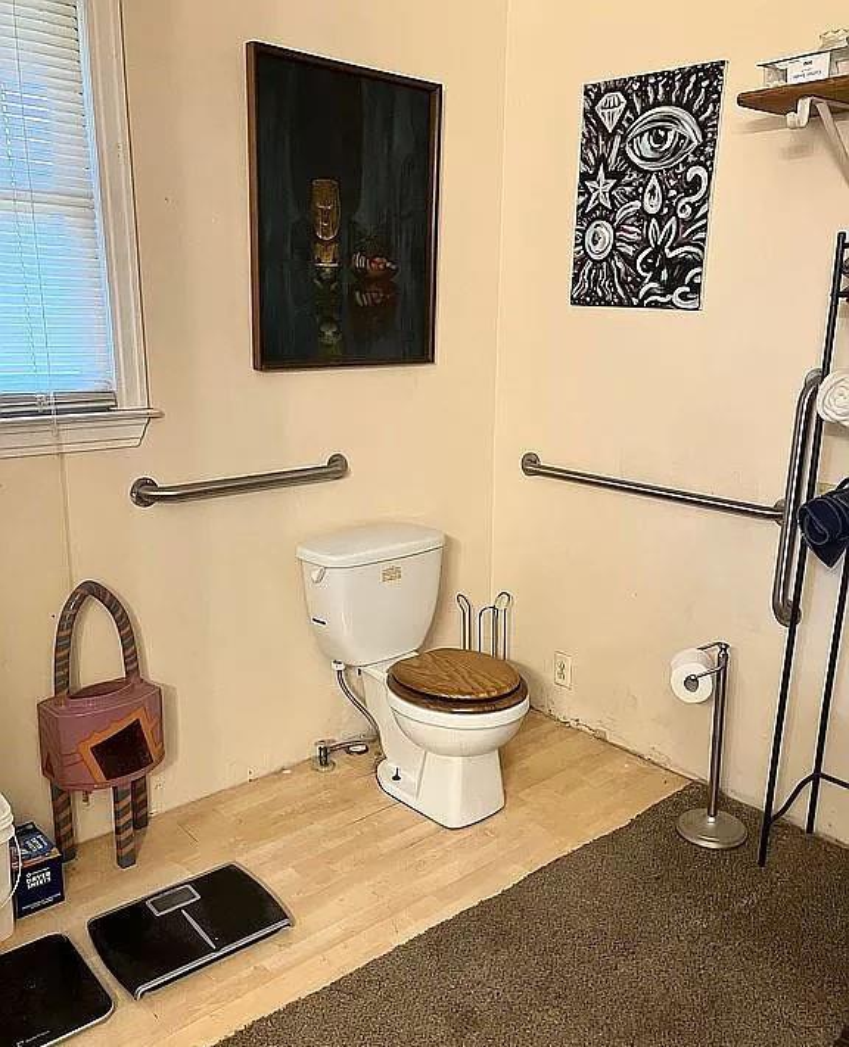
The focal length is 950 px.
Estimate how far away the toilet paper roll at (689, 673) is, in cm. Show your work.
Opposite edges: (691, 648), (691, 705)
Real span: about 14.1 cm
Span in the image = 705 - 648 = 57 px
Distance = focal length * real span / span in the image = 950 * 14.1 / 57 = 235.0 cm
